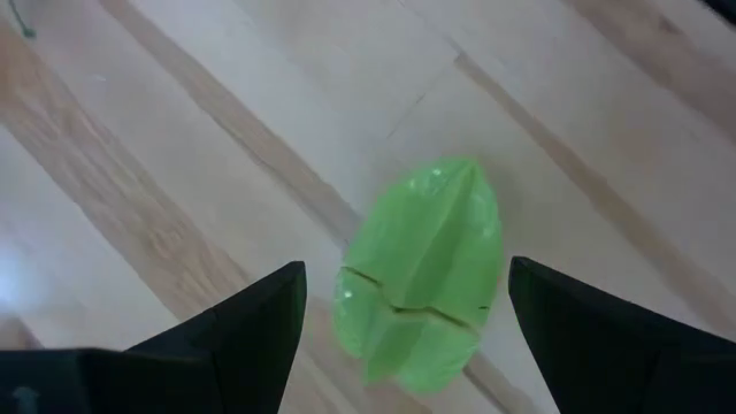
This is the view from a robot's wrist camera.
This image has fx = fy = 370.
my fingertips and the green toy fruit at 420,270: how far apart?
About 5 millimeters
